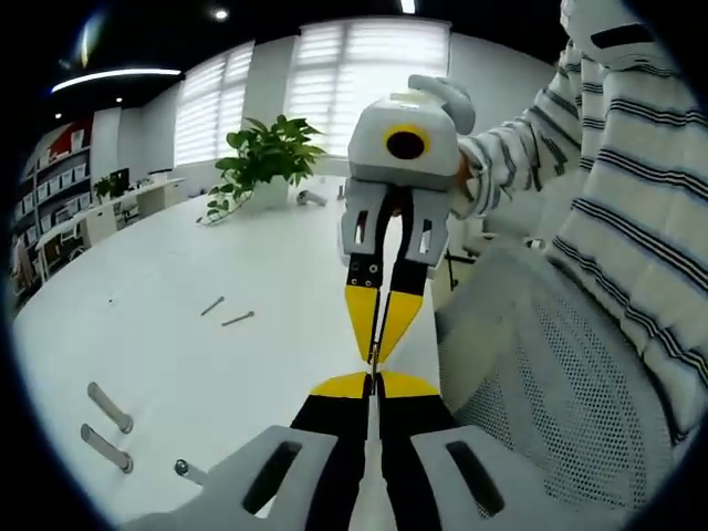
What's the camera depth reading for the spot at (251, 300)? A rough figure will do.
33 centimetres

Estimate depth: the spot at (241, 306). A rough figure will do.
31 centimetres

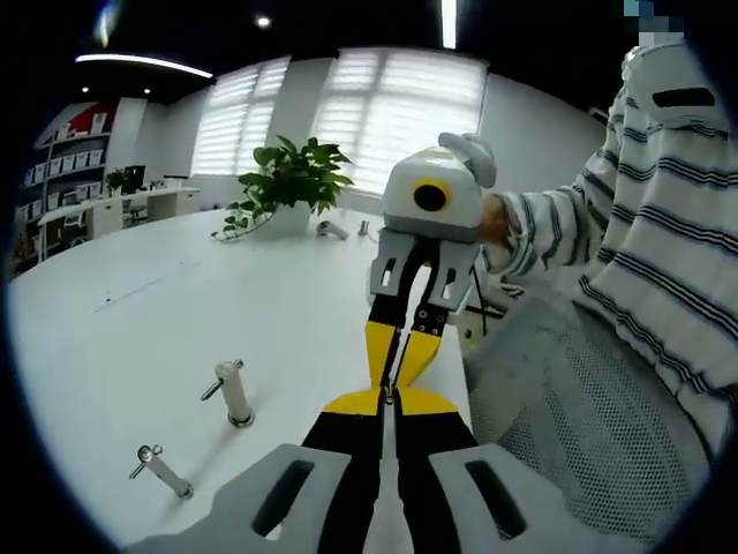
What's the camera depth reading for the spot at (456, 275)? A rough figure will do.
18 centimetres

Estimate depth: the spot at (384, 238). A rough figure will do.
20 centimetres

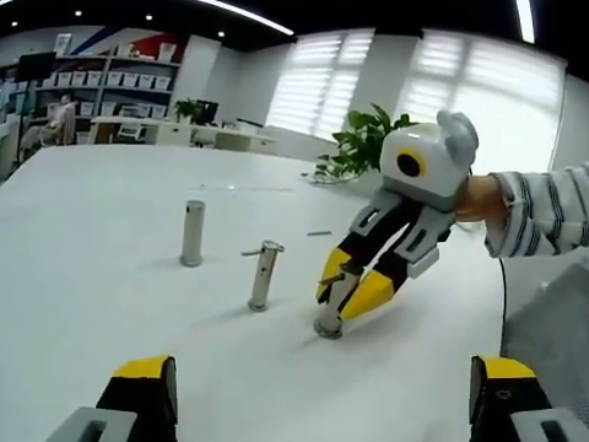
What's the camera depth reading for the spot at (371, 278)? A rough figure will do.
19 centimetres

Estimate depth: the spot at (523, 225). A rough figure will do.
20 centimetres

